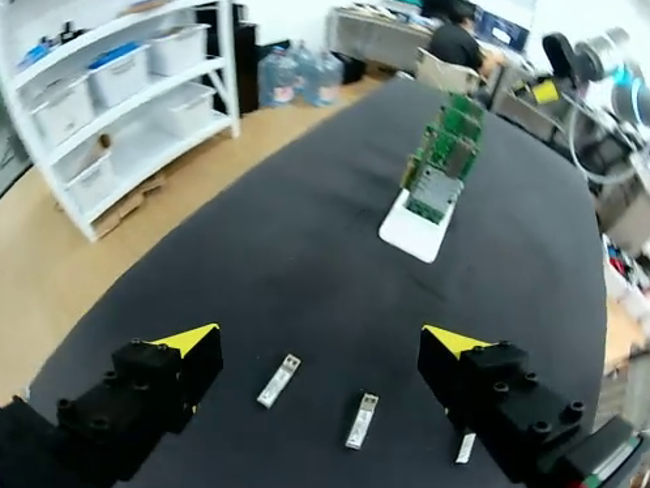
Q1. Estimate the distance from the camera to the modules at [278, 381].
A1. 0.23 m

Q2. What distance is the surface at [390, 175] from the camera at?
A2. 0.43 m

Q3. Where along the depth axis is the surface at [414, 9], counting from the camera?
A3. 2.16 m

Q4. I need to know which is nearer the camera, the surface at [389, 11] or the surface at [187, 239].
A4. The surface at [187, 239]

